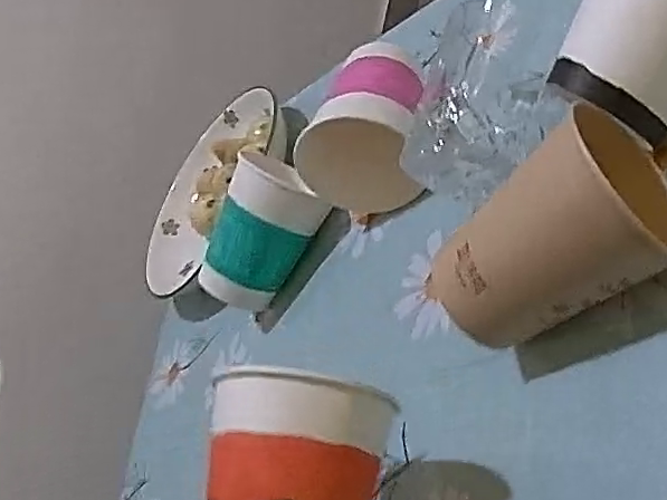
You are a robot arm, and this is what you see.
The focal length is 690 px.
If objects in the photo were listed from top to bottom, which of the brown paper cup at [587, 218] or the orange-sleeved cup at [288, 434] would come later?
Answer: the orange-sleeved cup
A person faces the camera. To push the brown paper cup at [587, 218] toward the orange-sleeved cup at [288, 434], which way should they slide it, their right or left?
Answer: right
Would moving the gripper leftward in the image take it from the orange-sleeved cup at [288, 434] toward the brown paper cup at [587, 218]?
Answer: no
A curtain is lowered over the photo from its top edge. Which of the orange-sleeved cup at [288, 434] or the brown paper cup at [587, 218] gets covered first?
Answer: the brown paper cup
